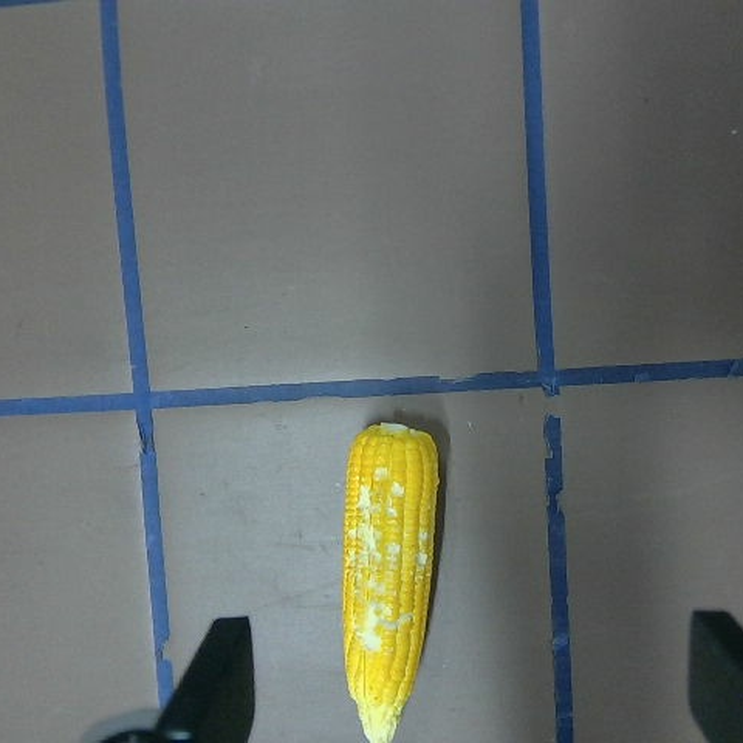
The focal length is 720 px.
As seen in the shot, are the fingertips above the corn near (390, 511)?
No.
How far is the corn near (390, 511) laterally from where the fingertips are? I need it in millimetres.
Close to 23 mm left.
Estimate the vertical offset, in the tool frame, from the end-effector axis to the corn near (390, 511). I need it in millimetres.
Shift 37 mm down.
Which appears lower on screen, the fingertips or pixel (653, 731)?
In the image, pixel (653, 731) appears lower than the fingertips.
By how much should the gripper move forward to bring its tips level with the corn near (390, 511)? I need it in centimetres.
That'd be 21.1 cm.
